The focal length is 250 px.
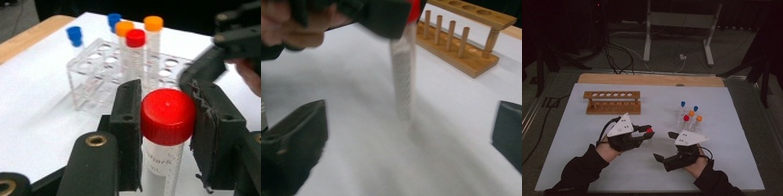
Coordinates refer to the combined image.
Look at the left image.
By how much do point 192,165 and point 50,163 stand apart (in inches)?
6.21

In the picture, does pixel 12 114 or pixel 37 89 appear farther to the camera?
pixel 37 89

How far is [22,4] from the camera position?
90.95 inches

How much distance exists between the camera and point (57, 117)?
341 millimetres

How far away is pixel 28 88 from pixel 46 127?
0.094 metres

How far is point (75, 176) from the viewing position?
5.7 cm

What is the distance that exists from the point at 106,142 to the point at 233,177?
39 mm

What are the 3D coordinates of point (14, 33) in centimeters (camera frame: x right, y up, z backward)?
(-85.1, 47.9, -187.2)

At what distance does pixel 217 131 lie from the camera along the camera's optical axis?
7.0 cm

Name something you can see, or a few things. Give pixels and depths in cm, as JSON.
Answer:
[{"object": "red-capped tube", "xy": [167, 151], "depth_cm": 9.1}]

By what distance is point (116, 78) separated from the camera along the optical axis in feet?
0.967

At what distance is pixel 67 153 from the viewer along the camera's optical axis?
296 mm

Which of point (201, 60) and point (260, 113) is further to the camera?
point (260, 113)

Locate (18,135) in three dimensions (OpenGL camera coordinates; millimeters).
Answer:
(-140, -46, -319)

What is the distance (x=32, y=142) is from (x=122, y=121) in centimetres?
26.7

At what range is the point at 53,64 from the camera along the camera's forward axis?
0.442 metres

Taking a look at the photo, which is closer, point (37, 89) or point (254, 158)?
point (254, 158)

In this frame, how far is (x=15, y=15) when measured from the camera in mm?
2123
